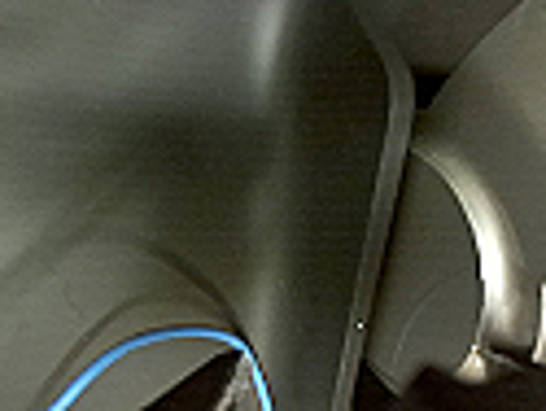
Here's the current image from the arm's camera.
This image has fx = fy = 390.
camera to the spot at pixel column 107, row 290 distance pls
0.154 m
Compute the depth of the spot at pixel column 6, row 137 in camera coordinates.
0.128 m
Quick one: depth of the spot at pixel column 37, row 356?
0.150 m
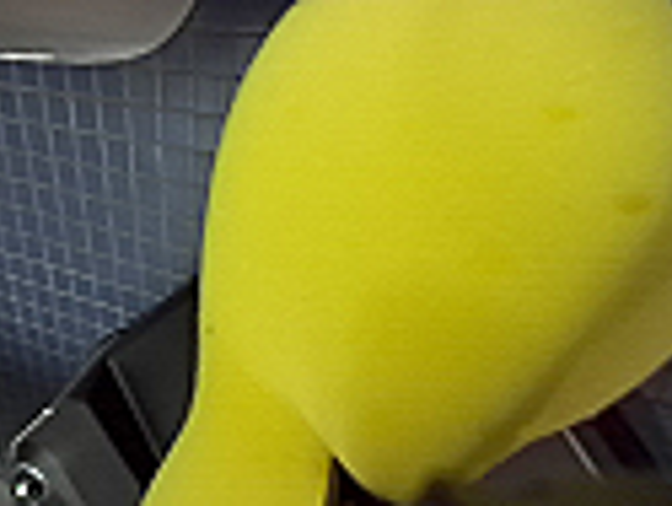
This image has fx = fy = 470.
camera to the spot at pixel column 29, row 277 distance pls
0.872 m
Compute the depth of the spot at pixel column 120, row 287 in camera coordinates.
0.799 m
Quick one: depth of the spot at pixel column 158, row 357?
0.491 m
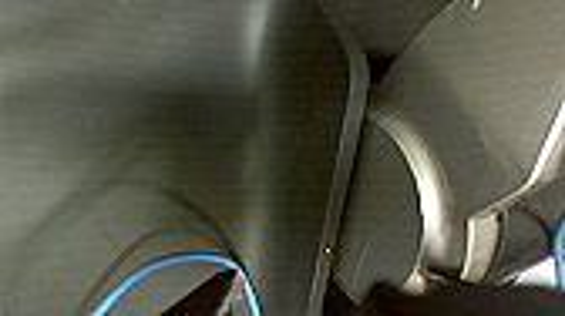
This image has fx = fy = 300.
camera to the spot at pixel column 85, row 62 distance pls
0.123 m
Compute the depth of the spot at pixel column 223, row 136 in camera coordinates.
0.158 m
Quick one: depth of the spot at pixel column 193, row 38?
0.138 m
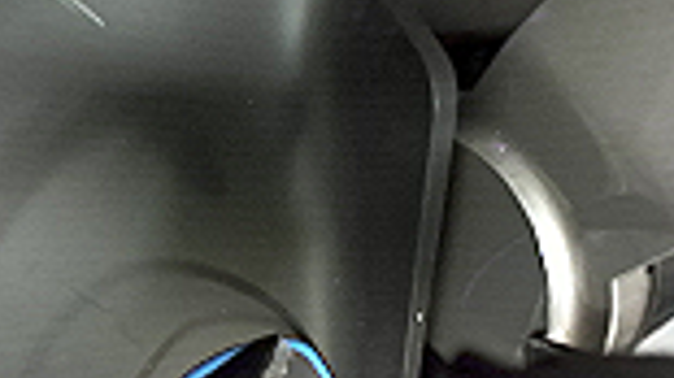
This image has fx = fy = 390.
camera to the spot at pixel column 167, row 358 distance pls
0.151 m
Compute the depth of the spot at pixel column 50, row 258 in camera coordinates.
0.121 m
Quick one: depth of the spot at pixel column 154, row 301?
0.142 m
